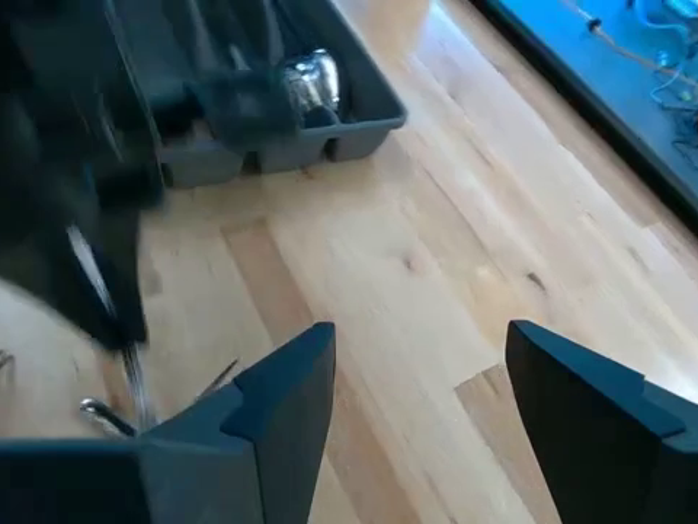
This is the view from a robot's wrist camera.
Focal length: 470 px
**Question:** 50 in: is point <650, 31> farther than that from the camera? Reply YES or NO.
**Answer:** YES.

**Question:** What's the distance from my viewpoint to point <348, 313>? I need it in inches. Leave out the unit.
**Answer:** 11.9

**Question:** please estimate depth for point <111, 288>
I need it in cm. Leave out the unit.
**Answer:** 18.7

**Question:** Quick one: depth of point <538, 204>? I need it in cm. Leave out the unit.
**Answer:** 39.9

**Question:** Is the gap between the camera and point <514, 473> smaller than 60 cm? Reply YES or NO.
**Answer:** YES.

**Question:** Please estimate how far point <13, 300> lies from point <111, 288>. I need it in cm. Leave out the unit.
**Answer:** 11.8

